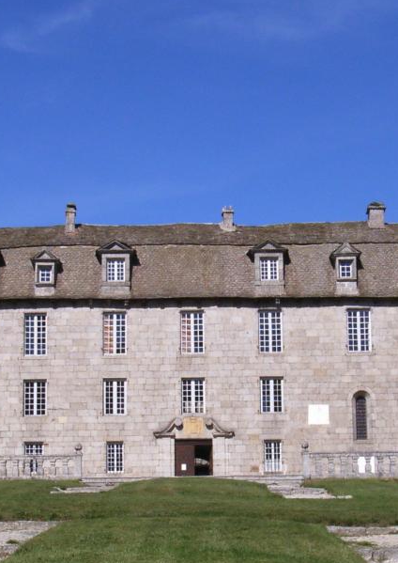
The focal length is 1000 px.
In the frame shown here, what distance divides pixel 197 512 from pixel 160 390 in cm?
2347

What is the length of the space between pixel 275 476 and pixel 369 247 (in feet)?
42.1

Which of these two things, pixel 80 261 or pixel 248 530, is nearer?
pixel 248 530

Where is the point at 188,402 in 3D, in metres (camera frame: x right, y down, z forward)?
(-0.51, 5.69, 46.65)

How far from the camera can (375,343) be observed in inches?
1842

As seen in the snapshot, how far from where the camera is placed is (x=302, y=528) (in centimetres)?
1955

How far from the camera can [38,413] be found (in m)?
46.6

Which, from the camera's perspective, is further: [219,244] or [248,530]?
[219,244]

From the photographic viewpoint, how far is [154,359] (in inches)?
1846

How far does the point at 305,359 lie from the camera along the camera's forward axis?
46.8m

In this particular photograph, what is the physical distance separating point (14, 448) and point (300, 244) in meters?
16.7

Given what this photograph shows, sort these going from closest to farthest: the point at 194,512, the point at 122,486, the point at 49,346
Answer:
1. the point at 194,512
2. the point at 122,486
3. the point at 49,346

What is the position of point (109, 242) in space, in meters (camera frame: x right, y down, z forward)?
(-4.25, -1.86, 47.17)

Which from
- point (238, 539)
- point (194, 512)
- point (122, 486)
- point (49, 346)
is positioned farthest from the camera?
point (49, 346)

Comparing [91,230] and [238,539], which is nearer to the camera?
[238,539]

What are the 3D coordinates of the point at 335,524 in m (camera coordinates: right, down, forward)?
(2.90, 5.16, 21.02)

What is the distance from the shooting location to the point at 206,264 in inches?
1887

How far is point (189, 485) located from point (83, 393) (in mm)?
14148

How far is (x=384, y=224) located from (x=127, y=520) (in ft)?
107

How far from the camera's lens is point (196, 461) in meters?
46.5

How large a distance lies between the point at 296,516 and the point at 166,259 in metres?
27.1

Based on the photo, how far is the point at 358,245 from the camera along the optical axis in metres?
48.4

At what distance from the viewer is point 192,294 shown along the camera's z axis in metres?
46.6
